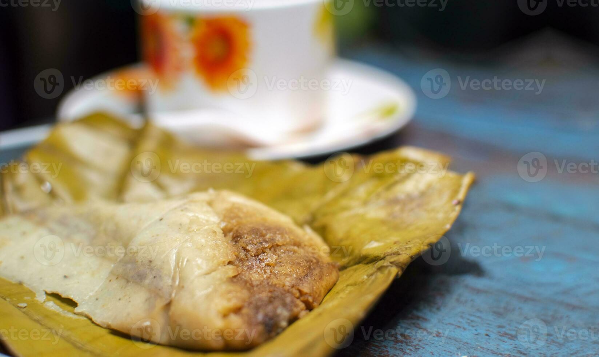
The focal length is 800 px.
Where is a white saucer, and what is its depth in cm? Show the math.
Location: (335, 134)
Edge pixels: (59, 117), (414, 110)
Size in the image = sqrt((414 - 59)**2 + (117 - 110)**2) = 355 px
Actual size ~ 14.2 cm
Depth = focal length * actual size / size in the image = 800 * 14.2 / 355 = 32.0 cm
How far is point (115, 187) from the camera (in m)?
0.266
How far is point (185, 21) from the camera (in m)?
0.289
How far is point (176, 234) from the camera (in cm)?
20.4
